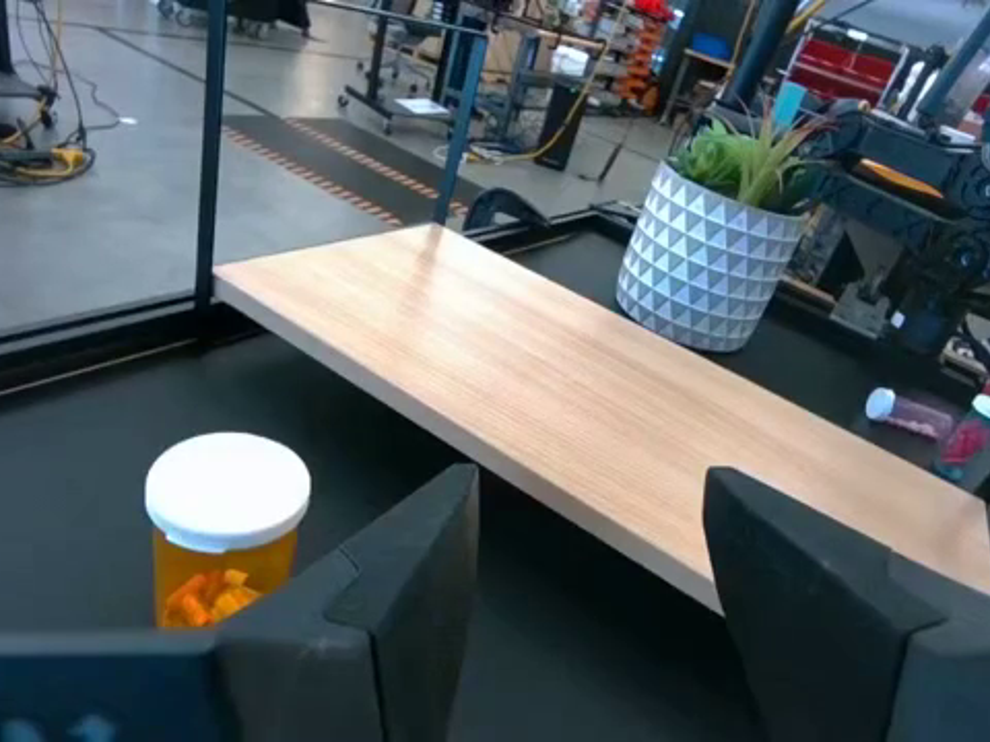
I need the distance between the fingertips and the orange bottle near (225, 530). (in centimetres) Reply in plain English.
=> Around 11.8 cm, I'd say.
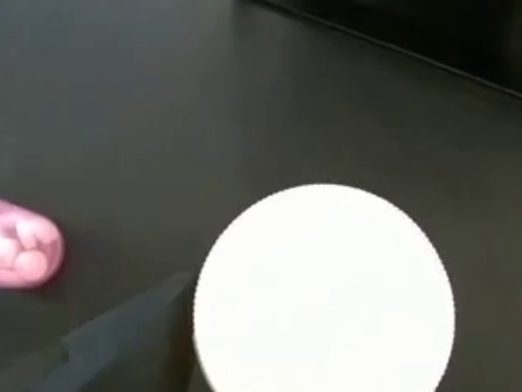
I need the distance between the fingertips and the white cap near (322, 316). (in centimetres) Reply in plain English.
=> Around 2.6 cm, I'd say.
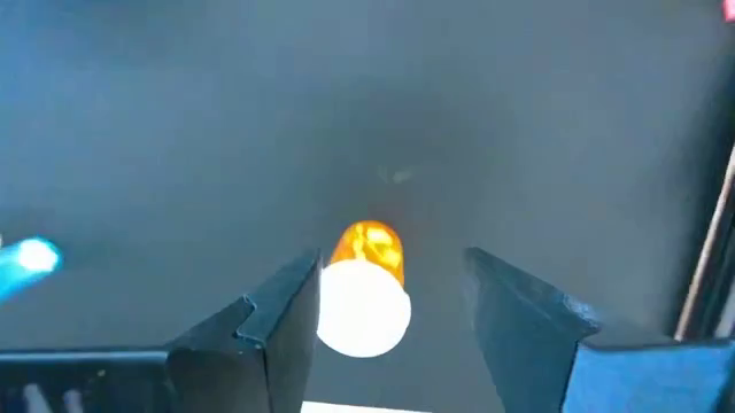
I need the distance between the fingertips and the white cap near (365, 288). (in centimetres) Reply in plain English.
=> Around 6.1 cm, I'd say.
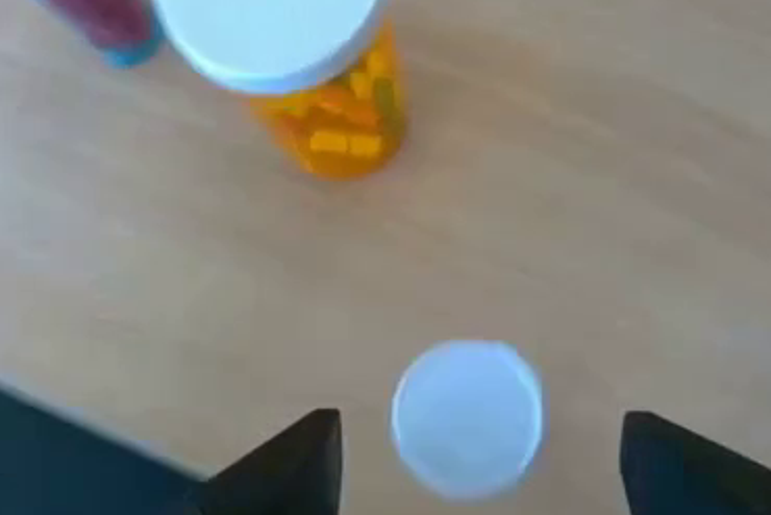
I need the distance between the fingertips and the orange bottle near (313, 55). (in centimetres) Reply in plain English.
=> Around 7.6 cm, I'd say.
